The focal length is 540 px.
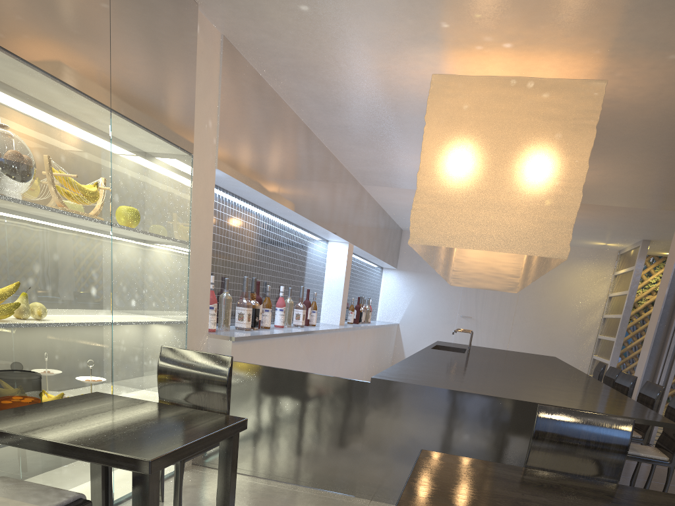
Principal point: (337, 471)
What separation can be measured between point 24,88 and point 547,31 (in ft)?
3.77

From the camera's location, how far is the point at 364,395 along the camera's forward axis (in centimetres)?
159

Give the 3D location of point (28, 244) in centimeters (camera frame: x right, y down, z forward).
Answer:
(-56, -41, 99)

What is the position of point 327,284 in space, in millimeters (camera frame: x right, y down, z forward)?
(-62, -1130, 3281)

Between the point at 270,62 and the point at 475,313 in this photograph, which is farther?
the point at 475,313

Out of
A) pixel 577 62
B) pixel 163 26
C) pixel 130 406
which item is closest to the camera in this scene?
pixel 130 406

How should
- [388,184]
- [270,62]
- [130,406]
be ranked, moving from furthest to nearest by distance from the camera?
1. [388,184]
2. [270,62]
3. [130,406]

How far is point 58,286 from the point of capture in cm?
108

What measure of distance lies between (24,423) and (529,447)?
0.97 m

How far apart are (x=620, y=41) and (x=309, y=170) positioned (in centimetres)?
134

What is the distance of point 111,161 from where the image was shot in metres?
1.16

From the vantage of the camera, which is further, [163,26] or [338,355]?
[338,355]

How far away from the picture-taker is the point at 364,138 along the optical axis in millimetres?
2275

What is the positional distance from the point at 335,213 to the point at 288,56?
124 cm

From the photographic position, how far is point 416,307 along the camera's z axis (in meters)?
5.03

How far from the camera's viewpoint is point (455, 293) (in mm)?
4911

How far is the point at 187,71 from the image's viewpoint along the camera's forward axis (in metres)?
1.36

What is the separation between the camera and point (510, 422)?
150 cm

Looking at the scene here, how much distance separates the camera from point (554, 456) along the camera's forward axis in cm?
115

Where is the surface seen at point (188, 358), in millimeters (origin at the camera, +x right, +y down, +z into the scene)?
(-365, -275, 1327)

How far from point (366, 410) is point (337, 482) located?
25 centimetres

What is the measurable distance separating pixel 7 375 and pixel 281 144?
1.49m

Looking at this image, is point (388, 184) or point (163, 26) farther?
point (388, 184)
